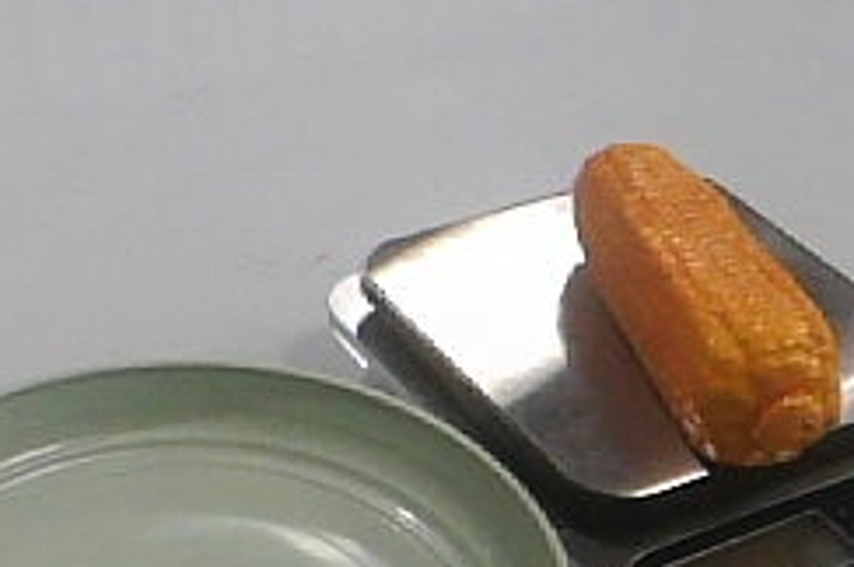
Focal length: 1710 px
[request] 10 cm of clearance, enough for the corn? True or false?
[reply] True
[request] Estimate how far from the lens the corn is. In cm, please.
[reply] ~43.5 cm
